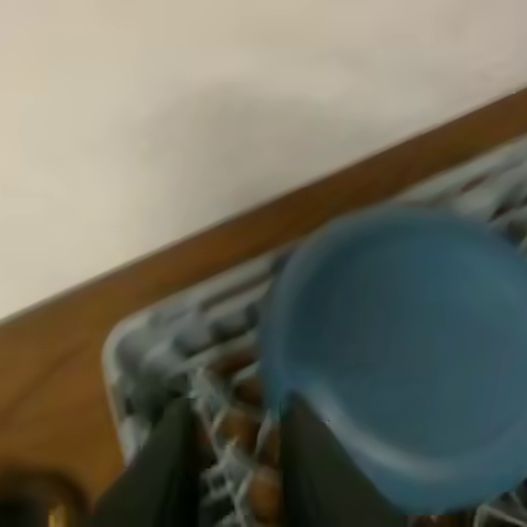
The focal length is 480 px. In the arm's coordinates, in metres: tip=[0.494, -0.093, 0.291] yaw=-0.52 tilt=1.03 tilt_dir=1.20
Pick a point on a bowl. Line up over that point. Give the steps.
Bowl: pixel (419, 359)
Where the gripper would land: below the image
Offset right in the image ~ 0.068 m
Offset up in the image ~ 0.080 m
Image right, in the arm's axes = (cos(yaw), sin(yaw)) = (cos(-0.52), sin(-0.52)) = (0.868, -0.497)
Image up, in the arm's axes = (-sin(yaw), cos(yaw)) = (0.497, 0.868)
Move = offset right * image right + offset up * image up = 0.068 * (0.868, -0.497) + 0.080 * (0.497, 0.868) = (0.099, 0.036) m
Target = tip + move = (0.494, -0.093) + (0.099, 0.036) = (0.593, -0.057) m
Length of the move = sqrt(0.099**2 + 0.036**2) = 0.105 m
Lined up already (within 0.02 m)? 0.105 >= 0.02, so no
